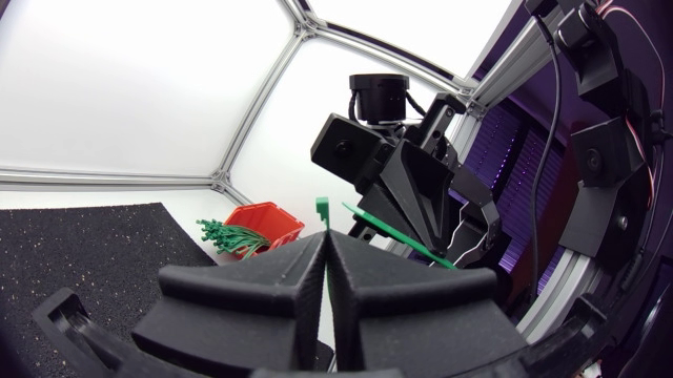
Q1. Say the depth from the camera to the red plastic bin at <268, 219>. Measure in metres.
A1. The red plastic bin at <268, 219> sits about 0.746 m away.

